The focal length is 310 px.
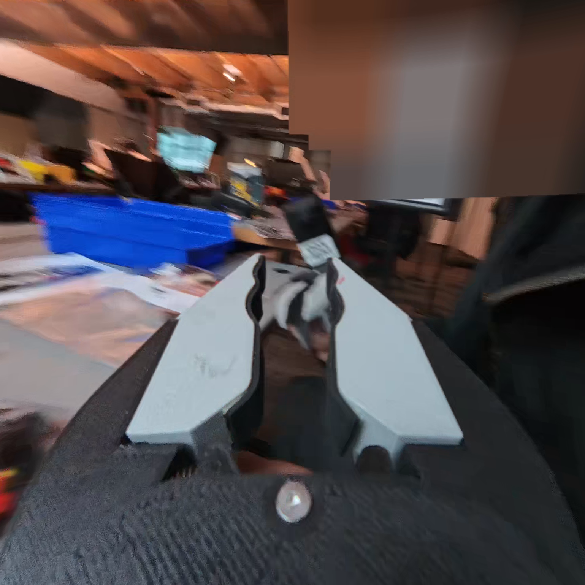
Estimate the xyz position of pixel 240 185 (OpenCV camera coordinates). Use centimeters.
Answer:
(-17.6, -37.3, 105.3)

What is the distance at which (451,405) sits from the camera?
0.069 meters

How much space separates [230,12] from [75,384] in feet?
16.049

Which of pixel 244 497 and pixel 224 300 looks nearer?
pixel 244 497

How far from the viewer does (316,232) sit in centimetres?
35.3

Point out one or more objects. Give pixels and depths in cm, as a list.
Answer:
- blue bin (130, 227): 52.0 cm

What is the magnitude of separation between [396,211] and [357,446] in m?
0.848

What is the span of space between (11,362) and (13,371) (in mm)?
15

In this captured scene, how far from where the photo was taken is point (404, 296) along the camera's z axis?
3145 mm

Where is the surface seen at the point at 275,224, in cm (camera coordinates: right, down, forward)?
(-5.4, -21.8, 97.4)

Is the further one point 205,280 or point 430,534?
point 205,280

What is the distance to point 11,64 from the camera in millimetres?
4955

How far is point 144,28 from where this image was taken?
396.7 centimetres

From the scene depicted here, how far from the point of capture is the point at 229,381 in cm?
7.5

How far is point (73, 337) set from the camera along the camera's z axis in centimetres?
29.0

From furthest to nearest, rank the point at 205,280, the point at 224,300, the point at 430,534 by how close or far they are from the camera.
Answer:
the point at 205,280
the point at 224,300
the point at 430,534

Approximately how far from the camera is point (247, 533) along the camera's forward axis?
0.154 ft

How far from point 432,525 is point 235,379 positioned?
0.048m
